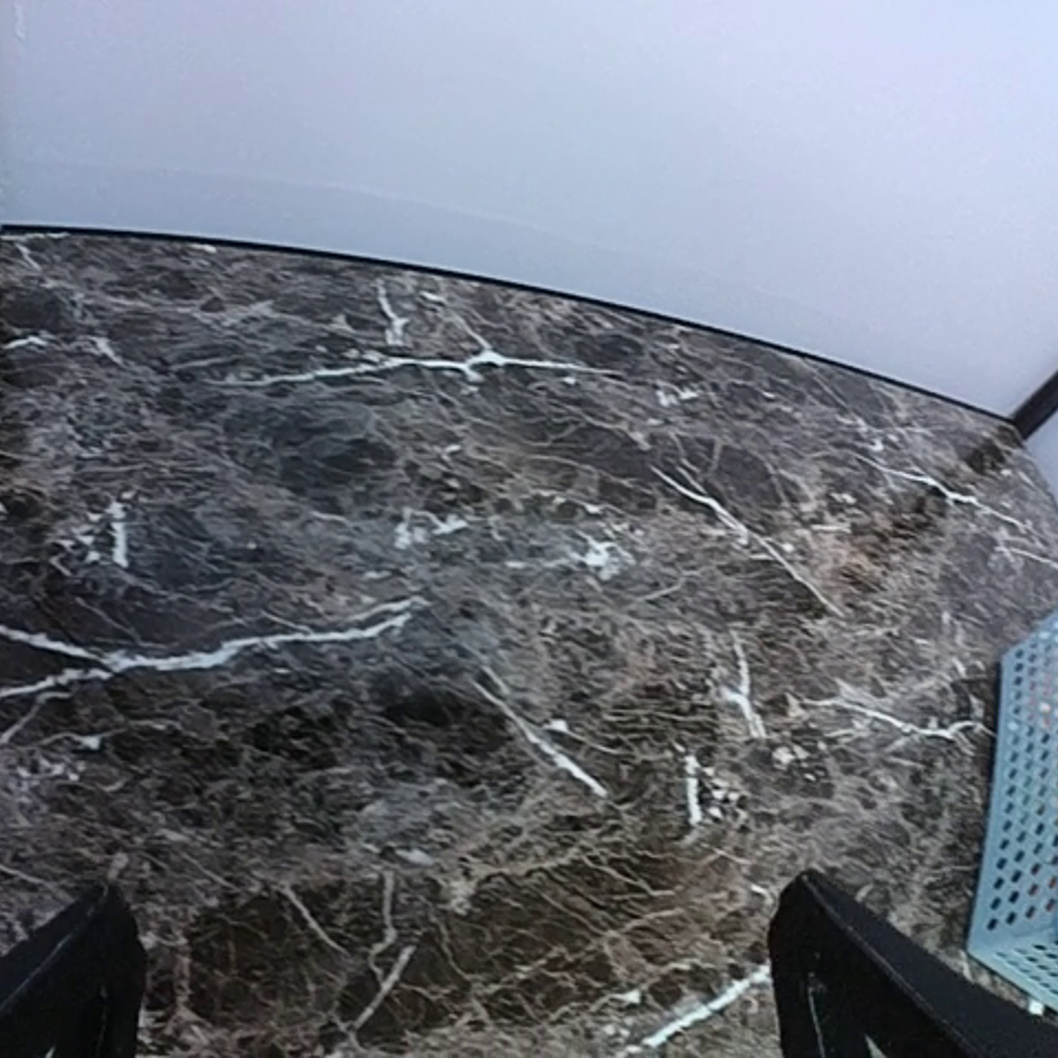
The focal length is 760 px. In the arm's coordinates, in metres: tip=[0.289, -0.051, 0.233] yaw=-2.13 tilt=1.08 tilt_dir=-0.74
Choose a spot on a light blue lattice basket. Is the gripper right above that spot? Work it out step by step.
Light blue lattice basket: at (1021, 937)
Spot straight below the gripper: (277, 980)
Offset right in the image ≈ 0.404 m
Offset up in the image ≈ -0.021 m (as if seen from straight overhead; perspective puts the point's pixel above the landing spot)
Image right, in the arm's axes = (cos(yaw), sin(yaw)) = (cos(-2.13), sin(-2.13)) = (-0.531, -0.848)
Image up, in the arm's axes = (-sin(yaw), cos(yaw)) = (0.848, -0.531)
Move = offset right × image right + offset up × image up = 0.404 × (-0.531, -0.848) + (-0.021) × (0.848, -0.531) = (-0.232, -0.331) m
Goal = tip + move = (0.289, -0.051) + (-0.232, -0.331) = (0.057, -0.382) m
Distance to move = √((-0.232)² + (-0.331)²) = 0.404 m
Lined up (within 0.02 m)? 0.404 ≥ 0.02, so no
